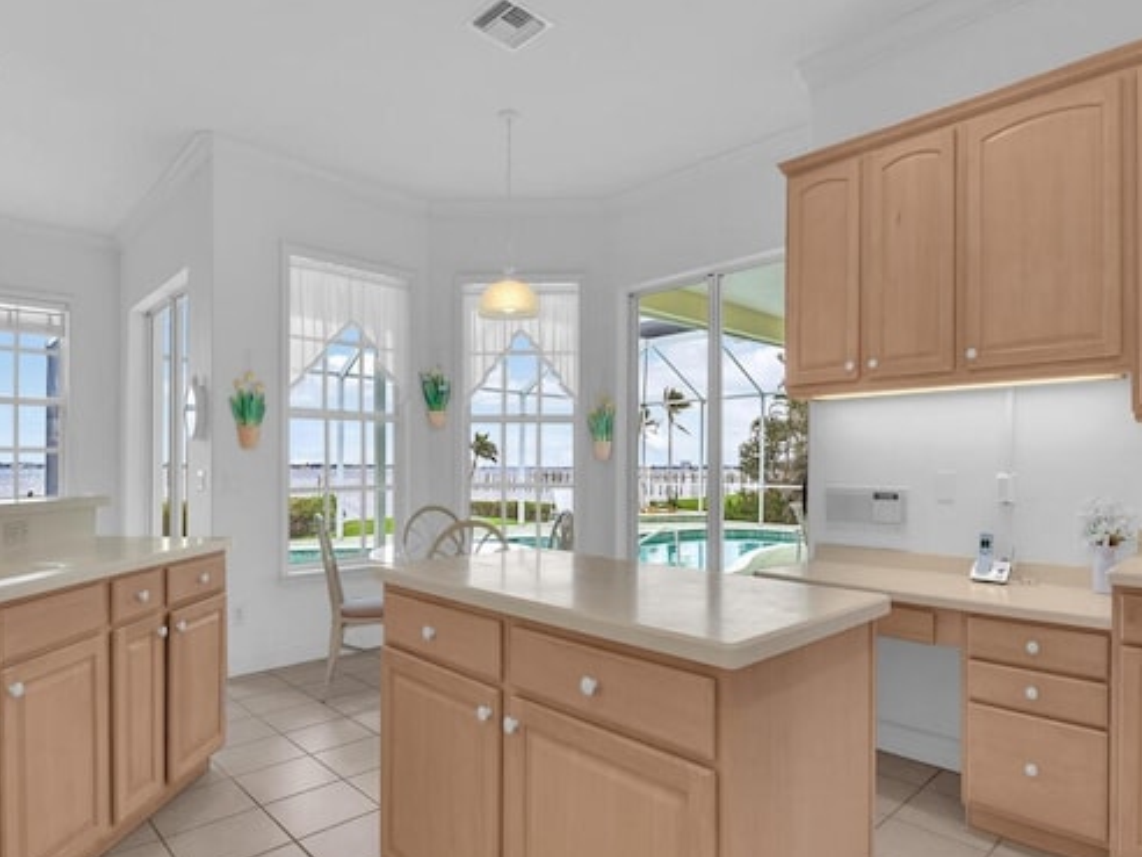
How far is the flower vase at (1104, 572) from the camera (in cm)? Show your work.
Edge pixels: (1108, 543), (1101, 593)
Physical size ≈ 17.2 cm
Size in the image = √((1108 - 1101)² + (593 - 543)²) = 50 px
Focal length ≈ 720 px
Distance from the camera = focal length · physical size / size in the image = 720 · 17.2 / 50 = 247.7 cm
